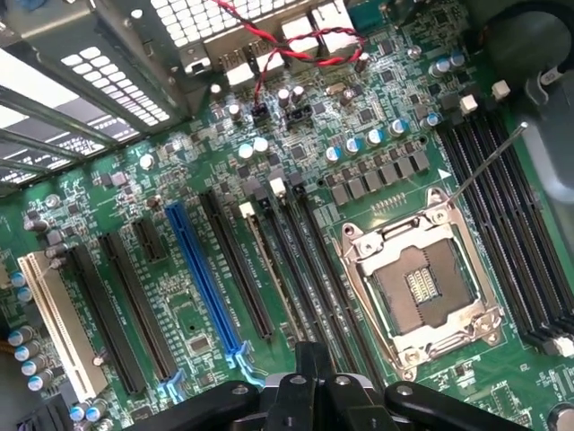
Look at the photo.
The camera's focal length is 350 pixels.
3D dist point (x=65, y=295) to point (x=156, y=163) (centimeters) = 9.1
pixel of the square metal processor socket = (x=416, y=288)
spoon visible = No
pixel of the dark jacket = Not visible
